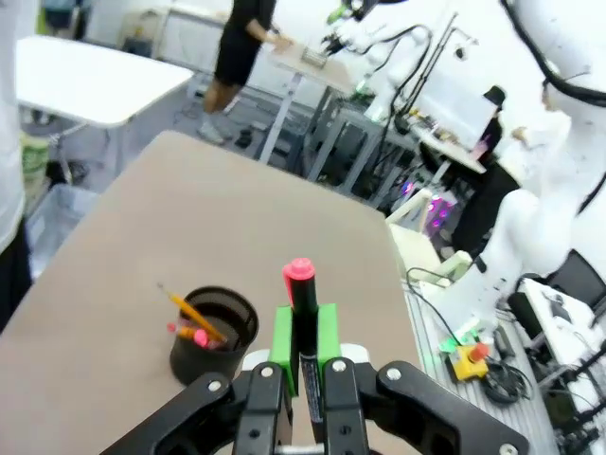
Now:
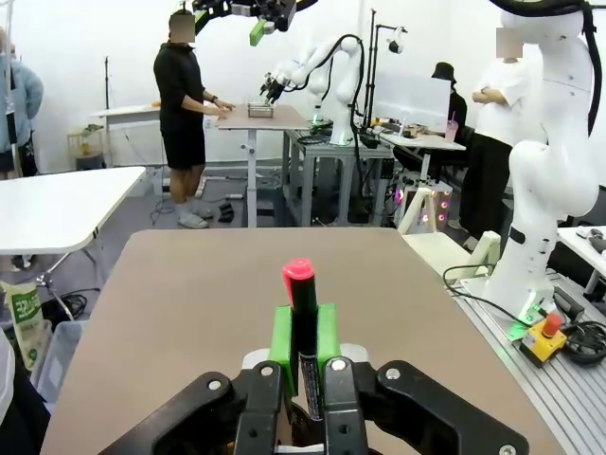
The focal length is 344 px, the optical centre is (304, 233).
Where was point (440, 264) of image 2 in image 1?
[410, 261]
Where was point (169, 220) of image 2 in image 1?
[190, 125]
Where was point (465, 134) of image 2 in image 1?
[490, 159]
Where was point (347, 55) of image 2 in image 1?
[413, 43]
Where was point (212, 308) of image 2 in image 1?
[210, 216]
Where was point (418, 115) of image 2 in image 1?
[454, 123]
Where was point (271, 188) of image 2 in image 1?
[294, 132]
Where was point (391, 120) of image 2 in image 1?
[428, 117]
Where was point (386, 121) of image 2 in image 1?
[423, 116]
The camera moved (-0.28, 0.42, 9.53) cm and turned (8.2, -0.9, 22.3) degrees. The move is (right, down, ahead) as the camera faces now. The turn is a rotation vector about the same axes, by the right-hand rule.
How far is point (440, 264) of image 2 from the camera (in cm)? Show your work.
Same point in image 1: (410, 261)
Lens distortion: too large to triangulate
Depth ≈ 107.8 cm
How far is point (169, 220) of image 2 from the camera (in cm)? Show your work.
Same point in image 1: (190, 125)
Lens distortion: too large to triangulate
Depth ≈ 287.3 cm
